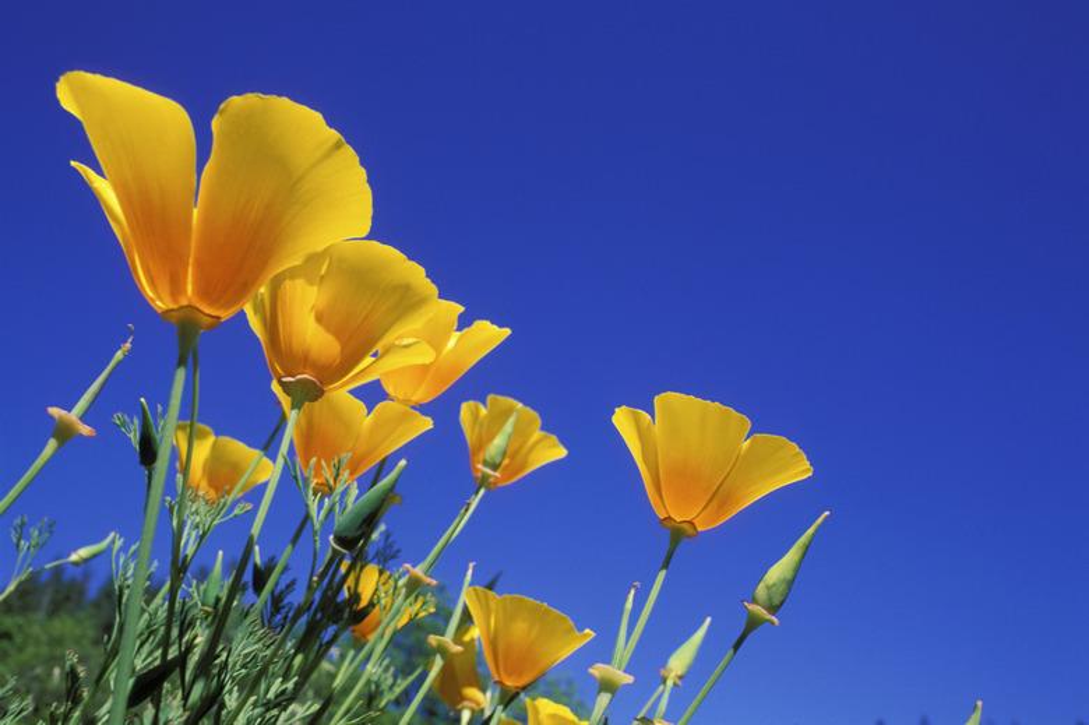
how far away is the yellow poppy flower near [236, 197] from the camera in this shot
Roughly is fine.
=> Approximately 24 cm.
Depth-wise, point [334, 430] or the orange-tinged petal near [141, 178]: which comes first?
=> Going with the orange-tinged petal near [141, 178].
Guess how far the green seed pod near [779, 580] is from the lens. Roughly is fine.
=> Its depth is about 30 cm.
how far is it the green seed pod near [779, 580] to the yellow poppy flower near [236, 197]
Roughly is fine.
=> My estimate is 15 cm.
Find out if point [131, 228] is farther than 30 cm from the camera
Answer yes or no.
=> no
